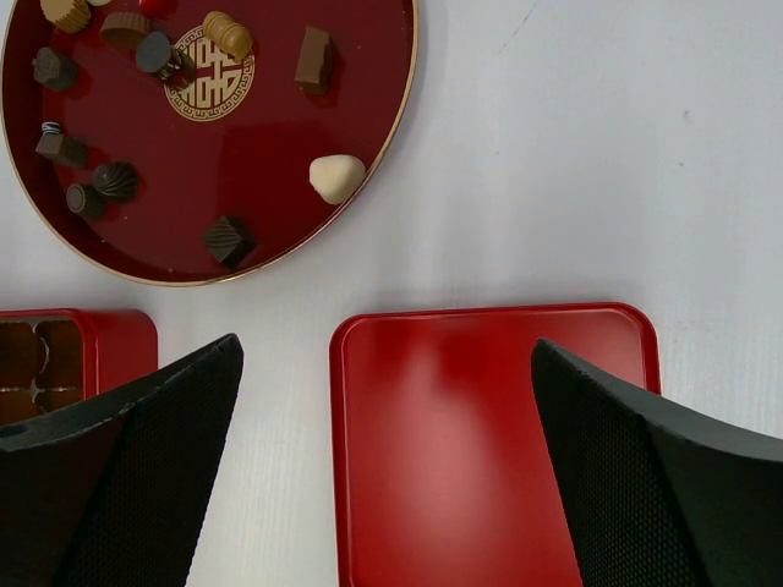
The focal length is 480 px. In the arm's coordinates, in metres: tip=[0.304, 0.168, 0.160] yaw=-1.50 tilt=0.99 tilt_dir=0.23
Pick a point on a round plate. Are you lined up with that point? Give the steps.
Round plate: at (226, 147)
Spot straight below the gripper: (442, 345)
Offset right in the picture ≈ -0.143 m
Offset up in the picture ≈ 0.131 m
Picture right, in the arm's axes = (cos(yaw), sin(yaw)) = (cos(-1.50), sin(-1.50)) = (0.071, -0.997)
Picture up, in the arm's axes = (-sin(yaw), cos(yaw)) = (0.997, 0.071)
Move = offset right * picture right + offset up * picture up = -0.143 * (0.071, -0.997) + 0.131 * (0.997, 0.071) = (0.120, 0.152) m
New position = tip + move = (0.304, 0.168) + (0.120, 0.152) = (0.424, 0.320) m
Distance to move = sqrt(0.120^2 + 0.152^2) = 0.194 m
Lined up (within 0.02 m)? 0.194 >= 0.02, so no
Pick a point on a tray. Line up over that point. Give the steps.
Tray: at (447, 494)
Spot straight below the gripper: (442, 345)
Offset right in the picture ≈ 0.002 m
Offset up in the picture ≈ -0.088 m
Picture right, in the arm's axes = (cos(yaw), sin(yaw)) = (cos(-1.50), sin(-1.50)) = (0.071, -0.997)
Picture up, in the arm's axes = (-sin(yaw), cos(yaw)) = (0.997, 0.071)
Move = offset right * picture right + offset up * picture up = 0.002 * (0.071, -0.997) + (-0.088) * (0.997, 0.071) = (-0.088, -0.008) m
New position = tip + move = (0.304, 0.168) + (-0.088, -0.008) = (0.216, 0.160) m
Distance to move = sqrt((-0.088)^2 + (-0.008)^2) = 0.088 m
Lined up before the move (within 0.02 m)? 0.088 >= 0.02, so no
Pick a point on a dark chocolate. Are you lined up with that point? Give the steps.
Dark chocolate: at (229, 241)
Spot straight below the gripper: (442, 345)
Offset right in the picture ≈ -0.132 m
Offset up in the picture ≈ 0.064 m
Picture right, in the arm's axes = (cos(yaw), sin(yaw)) = (cos(-1.50), sin(-1.50)) = (0.071, -0.997)
Picture up, in the arm's axes = (-sin(yaw), cos(yaw)) = (0.997, 0.071)
Move = offset right * picture right + offset up * picture up = -0.132 * (0.071, -0.997) + 0.064 * (0.997, 0.071) = (0.054, 0.136) m
New position = tip + move = (0.304, 0.168) + (0.054, 0.136) = (0.358, 0.304) m
Distance to move = sqrt(0.054^2 + 0.136^2) = 0.146 m
Lined up (within 0.02 m)? 0.146 >= 0.02, so no
